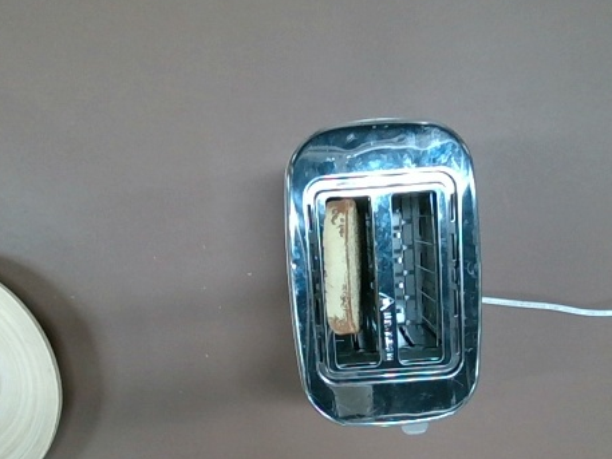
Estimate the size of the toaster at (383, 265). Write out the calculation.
Actual size ≈ 24.7 cm
Opposite edges: (376, 120), (392, 425)
Size in pixels = √((392 − 376)² + (425 − 120)²) = 305 px
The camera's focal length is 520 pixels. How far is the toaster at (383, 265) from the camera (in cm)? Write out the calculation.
Depth = focal length × actual size / size in pixels = 520 × 24.7 / 305 = 42.1 cm
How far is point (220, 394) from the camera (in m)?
0.62
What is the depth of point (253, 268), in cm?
59.8
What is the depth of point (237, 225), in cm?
59.0
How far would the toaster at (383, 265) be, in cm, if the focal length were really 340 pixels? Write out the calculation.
Depth = focal length × actual size / size in pixels = 340 × 24.7 / 305 = 27.5 cm
